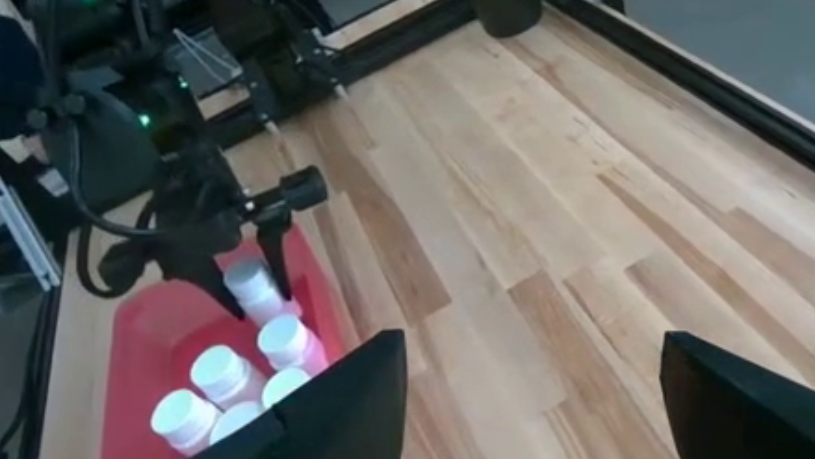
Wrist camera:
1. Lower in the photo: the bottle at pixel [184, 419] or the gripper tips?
the bottle at pixel [184, 419]
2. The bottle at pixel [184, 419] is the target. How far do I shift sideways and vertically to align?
left by 9 inches and down by 8 inches
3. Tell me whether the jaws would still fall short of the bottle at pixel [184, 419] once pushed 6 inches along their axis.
yes
